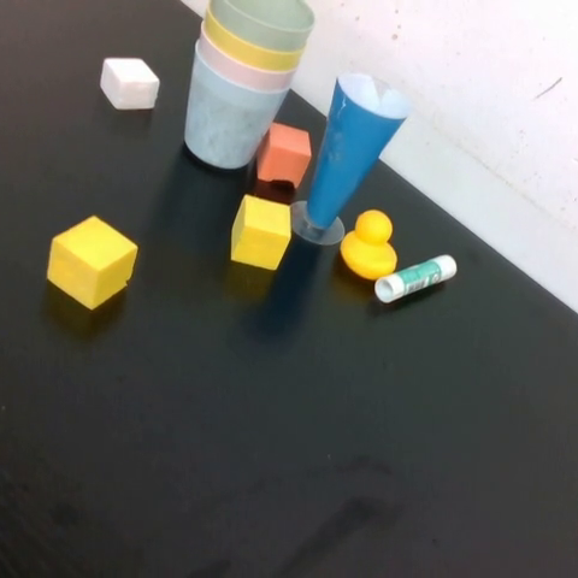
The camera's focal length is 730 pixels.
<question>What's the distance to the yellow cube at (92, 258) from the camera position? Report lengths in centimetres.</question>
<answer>~44.3 cm</answer>
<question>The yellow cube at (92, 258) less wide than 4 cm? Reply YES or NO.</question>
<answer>NO</answer>
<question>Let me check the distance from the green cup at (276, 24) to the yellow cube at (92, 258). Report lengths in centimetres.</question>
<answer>~23.3 cm</answer>
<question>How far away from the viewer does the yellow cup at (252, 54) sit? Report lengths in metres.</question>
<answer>~0.527 m</answer>
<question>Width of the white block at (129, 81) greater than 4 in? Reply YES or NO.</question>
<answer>NO</answer>
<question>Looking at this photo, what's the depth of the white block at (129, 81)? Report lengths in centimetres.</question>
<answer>~60.6 cm</answer>
